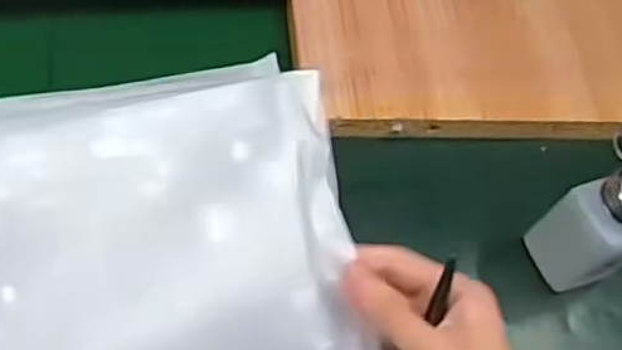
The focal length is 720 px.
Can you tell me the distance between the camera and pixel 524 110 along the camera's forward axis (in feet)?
2.108

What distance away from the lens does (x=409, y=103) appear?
619mm

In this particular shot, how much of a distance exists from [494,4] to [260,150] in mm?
378

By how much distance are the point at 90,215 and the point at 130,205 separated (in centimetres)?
2.2

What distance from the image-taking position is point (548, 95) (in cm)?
65.8

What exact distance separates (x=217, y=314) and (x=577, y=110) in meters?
0.402

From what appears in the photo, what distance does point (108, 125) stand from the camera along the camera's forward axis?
39.0 centimetres

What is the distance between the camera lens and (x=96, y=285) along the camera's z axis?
0.371 metres

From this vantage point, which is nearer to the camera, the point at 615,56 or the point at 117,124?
the point at 117,124

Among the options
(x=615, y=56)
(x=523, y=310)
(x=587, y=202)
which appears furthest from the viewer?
(x=615, y=56)

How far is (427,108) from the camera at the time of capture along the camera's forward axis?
2.027 feet

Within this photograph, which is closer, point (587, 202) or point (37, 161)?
point (37, 161)

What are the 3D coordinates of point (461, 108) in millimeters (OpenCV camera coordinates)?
(120, -52, 626)

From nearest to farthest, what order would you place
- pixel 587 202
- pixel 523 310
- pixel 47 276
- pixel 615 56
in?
pixel 47 276 < pixel 587 202 < pixel 523 310 < pixel 615 56

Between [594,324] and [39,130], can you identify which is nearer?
[39,130]

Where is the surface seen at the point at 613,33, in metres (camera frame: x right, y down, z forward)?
(0.259, -0.120, 0.696)

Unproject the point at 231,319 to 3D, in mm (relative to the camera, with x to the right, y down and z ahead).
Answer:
(-43, 78, 381)

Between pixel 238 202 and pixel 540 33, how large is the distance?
1.312ft

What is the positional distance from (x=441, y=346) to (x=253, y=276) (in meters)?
0.102

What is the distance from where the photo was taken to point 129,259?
1.239 feet

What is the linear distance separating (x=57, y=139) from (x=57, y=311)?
0.306ft

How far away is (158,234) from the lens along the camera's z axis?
0.383 meters

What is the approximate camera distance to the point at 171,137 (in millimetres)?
396
